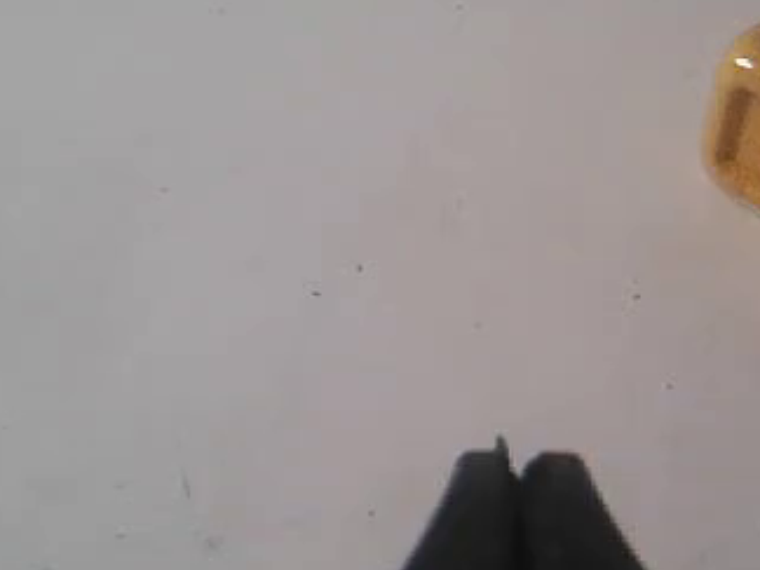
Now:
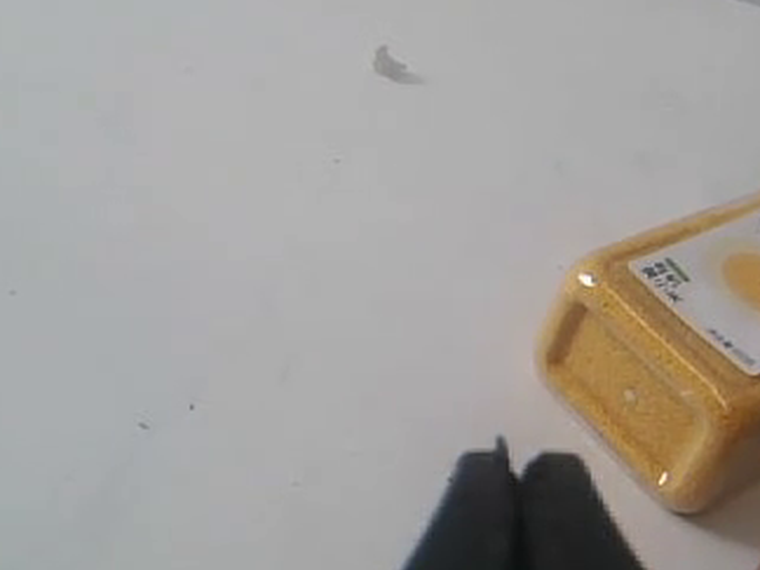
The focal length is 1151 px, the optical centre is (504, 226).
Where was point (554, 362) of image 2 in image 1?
[725, 160]
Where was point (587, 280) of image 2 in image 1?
[745, 62]
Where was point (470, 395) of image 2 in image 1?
[641, 211]
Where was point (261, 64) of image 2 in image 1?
out of view
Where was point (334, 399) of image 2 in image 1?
[499, 239]
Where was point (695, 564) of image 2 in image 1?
out of view
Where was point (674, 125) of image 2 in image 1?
out of view
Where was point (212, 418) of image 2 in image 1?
[380, 276]
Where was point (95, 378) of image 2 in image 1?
[257, 257]
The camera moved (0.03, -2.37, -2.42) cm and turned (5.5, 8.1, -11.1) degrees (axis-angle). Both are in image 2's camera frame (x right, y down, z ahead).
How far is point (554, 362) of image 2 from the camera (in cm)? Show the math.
Match in image 1: (725, 160)
Lens distortion: small
With the camera's turn undone = (725, 160) rotated by (-5.5, -8.1, 11.1) degrees = (558, 298)
Shift in y = 298 - 362 = -64 px
Pixels from centre = 298 - 226 = 72 px
Depth = (focal length · move down - pixels from centre · move ahead) / shift = (1151 · (-2.37) - 72 · (-2.42)) / (-64) = (-2727.87 - (-174.24)) / (-64) = -2553.63 / (-64) = 39.9 cm
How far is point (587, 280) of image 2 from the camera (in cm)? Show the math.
Match in image 1: (745, 62)
Lens distortion: small
With the camera's turn undone = (745, 62) rotated by (-5.5, -8.1, 11.1) degrees = (594, 208)
Shift in y = 208 - 280 = -72 px
Pixels from centre = 208 - 226 = -18 px
Depth = (focal length · move down - pixels from centre · move ahead) / shift = (1151 · (-2.37) - (-18) · (-2.42)) / (-72) = (-2727.87 - 43.56) / (-72) = -2771.43 / (-72) = 38.5 cm
